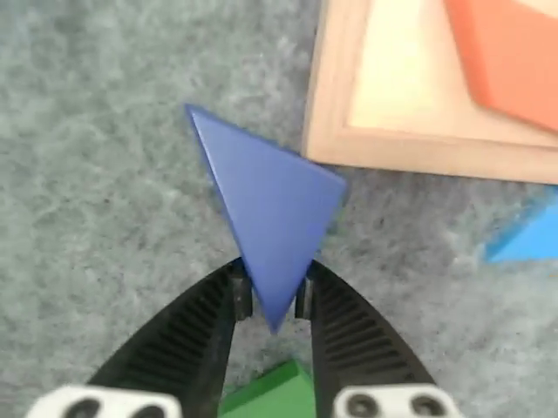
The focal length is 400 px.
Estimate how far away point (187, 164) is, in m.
0.118
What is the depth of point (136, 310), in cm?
13.6
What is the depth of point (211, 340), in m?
0.094
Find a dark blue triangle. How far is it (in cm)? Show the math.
Position in the image: (266, 186)
Edge pixels: (228, 219), (340, 177)
Apparent size = √((340 − 228)² + (219 − 177)²) = 120 px
Real size ≈ 3.4 cm
Distance from the camera = focal length × real size / apparent size = 400 × 3.4 / 120 = 11.3 cm
